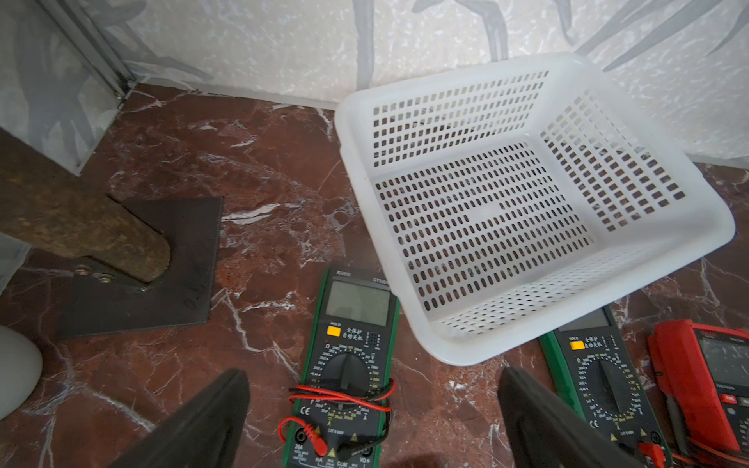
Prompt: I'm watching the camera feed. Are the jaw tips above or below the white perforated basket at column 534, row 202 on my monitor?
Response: below

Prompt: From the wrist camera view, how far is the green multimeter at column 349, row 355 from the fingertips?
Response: 16.5 centimetres

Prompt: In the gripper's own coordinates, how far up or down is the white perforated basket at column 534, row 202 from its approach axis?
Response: down 4.1 centimetres

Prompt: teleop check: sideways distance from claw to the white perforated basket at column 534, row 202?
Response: right 22.6 centimetres

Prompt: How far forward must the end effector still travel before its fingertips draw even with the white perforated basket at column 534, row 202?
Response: 28.1 centimetres

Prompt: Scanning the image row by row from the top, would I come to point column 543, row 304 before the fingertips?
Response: yes

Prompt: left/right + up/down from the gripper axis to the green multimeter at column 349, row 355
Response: left 2.1 centimetres; down 12.1 centimetres

